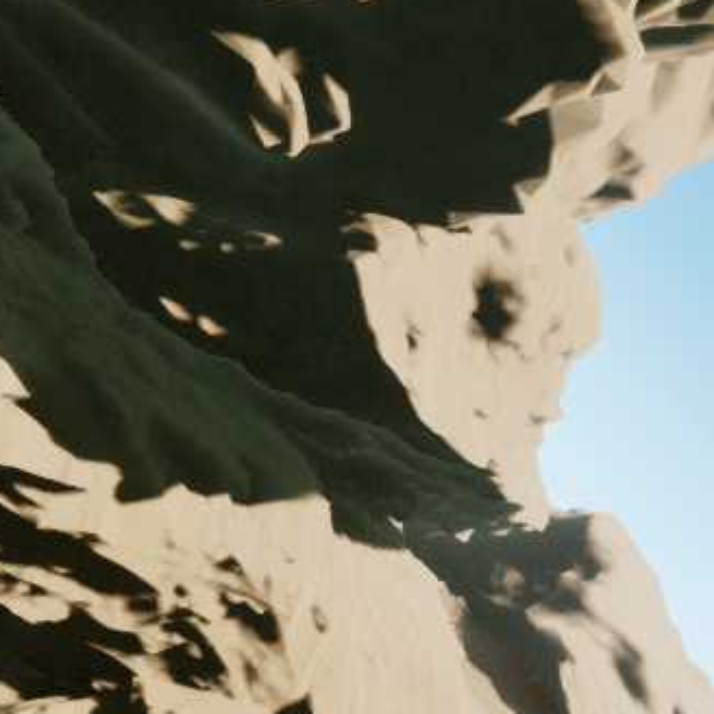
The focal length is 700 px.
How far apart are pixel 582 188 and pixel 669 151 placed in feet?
15.4

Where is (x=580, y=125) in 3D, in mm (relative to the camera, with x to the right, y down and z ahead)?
(5678, -5663, 17955)

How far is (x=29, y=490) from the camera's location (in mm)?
13807

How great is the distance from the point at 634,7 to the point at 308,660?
1769 centimetres

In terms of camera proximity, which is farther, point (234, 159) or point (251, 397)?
point (251, 397)

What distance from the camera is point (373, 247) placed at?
18073 millimetres

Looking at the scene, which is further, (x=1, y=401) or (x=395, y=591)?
(x=395, y=591)

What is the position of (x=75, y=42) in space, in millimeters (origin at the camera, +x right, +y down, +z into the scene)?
(-5707, -6378, 17333)

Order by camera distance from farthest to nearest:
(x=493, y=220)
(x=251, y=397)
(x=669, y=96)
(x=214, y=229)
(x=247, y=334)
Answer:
(x=669, y=96) → (x=251, y=397) → (x=493, y=220) → (x=214, y=229) → (x=247, y=334)

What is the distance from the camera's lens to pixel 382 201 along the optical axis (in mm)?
20620

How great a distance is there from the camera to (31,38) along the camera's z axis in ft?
58.4

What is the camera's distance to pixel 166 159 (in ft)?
65.6

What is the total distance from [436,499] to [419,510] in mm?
1231

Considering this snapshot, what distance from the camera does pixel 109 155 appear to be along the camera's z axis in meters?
19.1

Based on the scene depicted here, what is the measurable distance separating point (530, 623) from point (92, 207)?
200 ft

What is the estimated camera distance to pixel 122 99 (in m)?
17.9

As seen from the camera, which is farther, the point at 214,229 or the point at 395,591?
the point at 395,591

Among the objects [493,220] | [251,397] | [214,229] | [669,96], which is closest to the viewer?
[214,229]

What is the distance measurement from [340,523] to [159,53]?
2374 cm

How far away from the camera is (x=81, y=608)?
621 inches

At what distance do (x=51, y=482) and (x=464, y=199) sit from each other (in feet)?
40.2

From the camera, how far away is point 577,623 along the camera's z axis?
65828 millimetres

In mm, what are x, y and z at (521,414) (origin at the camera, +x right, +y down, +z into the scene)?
(5664, 2026, 23263)
